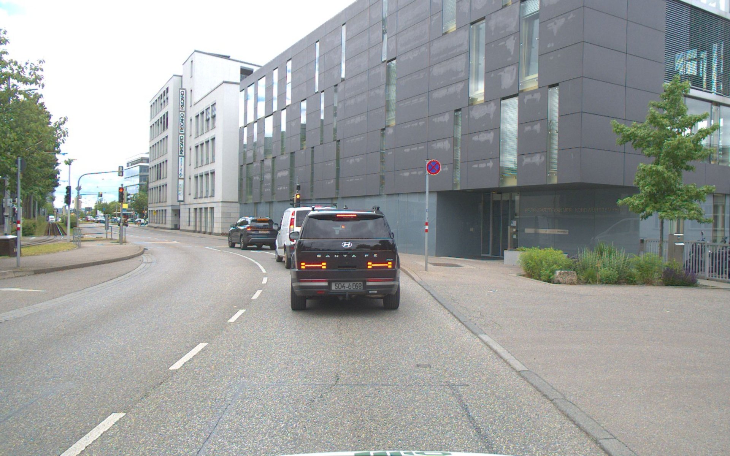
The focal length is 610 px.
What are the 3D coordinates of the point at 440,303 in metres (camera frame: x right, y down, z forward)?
(1.30, 1.42, 11.52)

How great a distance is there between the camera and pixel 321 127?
3865 cm

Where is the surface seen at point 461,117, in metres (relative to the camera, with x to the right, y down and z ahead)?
(3.72, -4.19, 25.18)

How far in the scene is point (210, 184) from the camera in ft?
215

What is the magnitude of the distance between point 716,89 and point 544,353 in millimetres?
21276

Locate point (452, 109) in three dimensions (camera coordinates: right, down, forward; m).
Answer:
(3.43, -4.64, 25.97)

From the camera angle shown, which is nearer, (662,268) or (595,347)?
(595,347)

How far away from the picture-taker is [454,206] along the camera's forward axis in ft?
90.5

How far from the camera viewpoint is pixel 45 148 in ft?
63.7

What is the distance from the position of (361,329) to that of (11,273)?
38.2 feet

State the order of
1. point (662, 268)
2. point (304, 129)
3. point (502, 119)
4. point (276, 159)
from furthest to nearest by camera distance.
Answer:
point (276, 159)
point (304, 129)
point (502, 119)
point (662, 268)

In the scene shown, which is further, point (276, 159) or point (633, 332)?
point (276, 159)

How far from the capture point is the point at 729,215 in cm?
2495

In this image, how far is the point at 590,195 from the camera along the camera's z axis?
921 inches

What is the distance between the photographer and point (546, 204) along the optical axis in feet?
82.5

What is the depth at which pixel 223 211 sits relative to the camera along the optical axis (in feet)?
200

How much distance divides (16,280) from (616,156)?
18.2 m

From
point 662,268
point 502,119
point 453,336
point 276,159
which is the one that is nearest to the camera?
point 453,336

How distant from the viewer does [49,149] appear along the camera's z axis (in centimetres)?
1804

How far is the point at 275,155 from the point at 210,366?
40813 millimetres

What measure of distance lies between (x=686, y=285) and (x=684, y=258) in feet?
10.3

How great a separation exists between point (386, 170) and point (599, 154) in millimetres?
12736

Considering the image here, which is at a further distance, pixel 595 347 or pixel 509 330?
pixel 509 330
